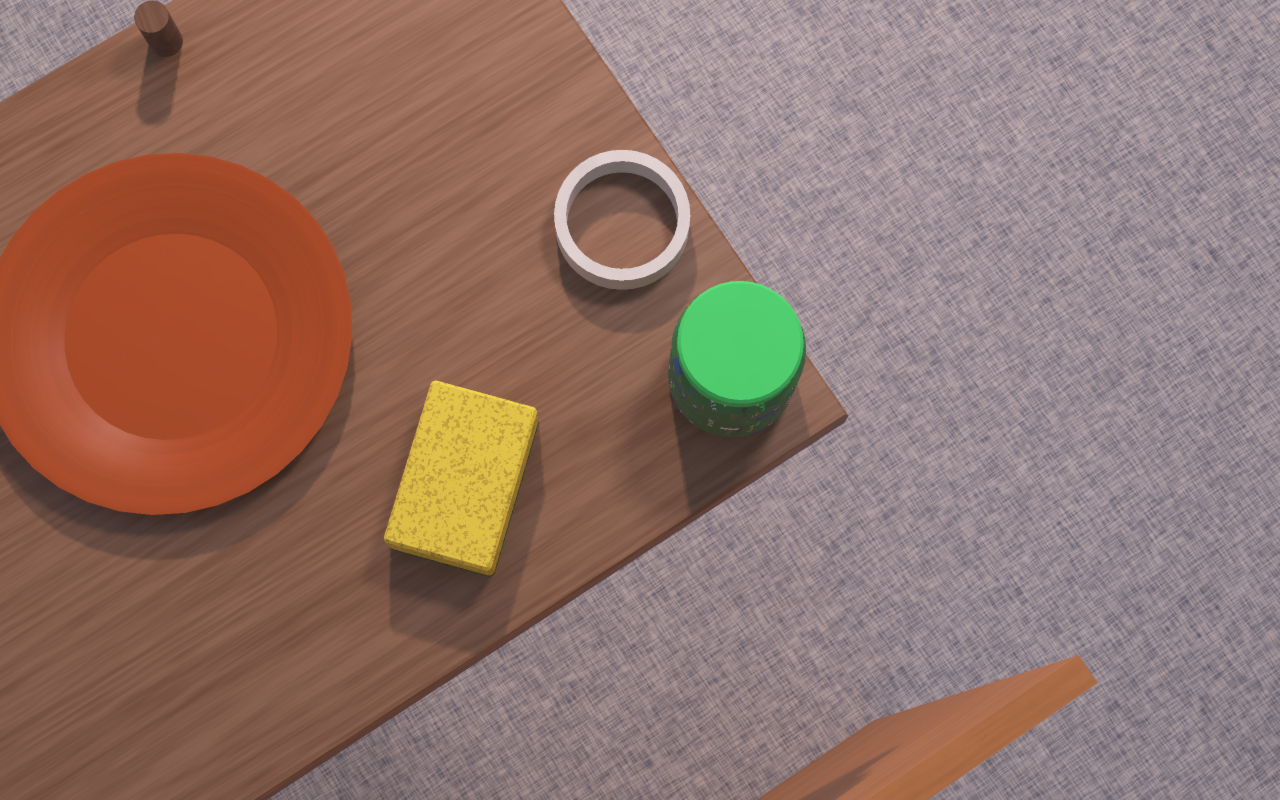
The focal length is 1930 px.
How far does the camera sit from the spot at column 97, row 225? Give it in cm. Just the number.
131
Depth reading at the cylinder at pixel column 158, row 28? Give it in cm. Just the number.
131
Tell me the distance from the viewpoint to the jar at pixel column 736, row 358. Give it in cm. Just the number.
121
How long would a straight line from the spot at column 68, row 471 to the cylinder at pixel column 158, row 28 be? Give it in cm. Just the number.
30
